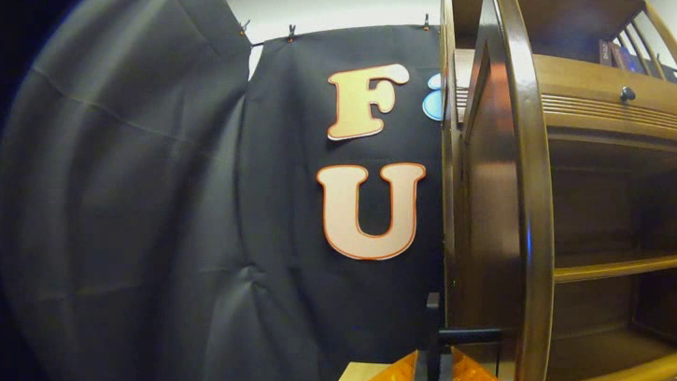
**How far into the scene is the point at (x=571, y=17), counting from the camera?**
Looks like 52.4 cm.

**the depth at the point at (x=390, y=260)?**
Close to 86.2 cm.

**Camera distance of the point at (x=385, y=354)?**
The point at (x=385, y=354) sits about 85.5 cm away.

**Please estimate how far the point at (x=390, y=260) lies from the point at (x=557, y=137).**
My estimate is 64.5 cm.

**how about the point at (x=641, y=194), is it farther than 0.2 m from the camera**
yes

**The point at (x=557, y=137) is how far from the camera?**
Around 32.6 cm.

